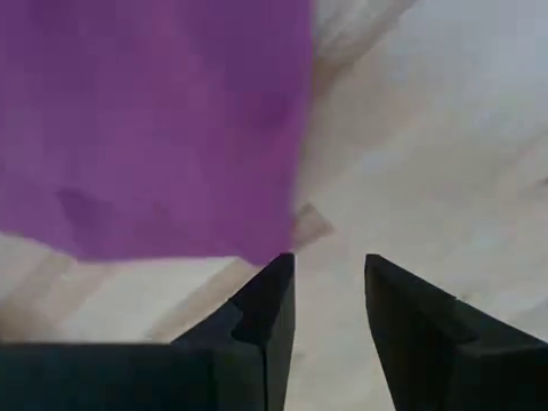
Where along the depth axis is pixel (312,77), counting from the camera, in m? 0.126m
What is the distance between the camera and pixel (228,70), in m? 0.122m
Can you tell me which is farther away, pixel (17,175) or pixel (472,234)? pixel (17,175)
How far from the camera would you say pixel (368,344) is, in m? 0.163m
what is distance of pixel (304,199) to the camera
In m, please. 0.144m
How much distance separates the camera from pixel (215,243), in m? 0.148m
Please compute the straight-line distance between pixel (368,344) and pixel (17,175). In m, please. 0.164m
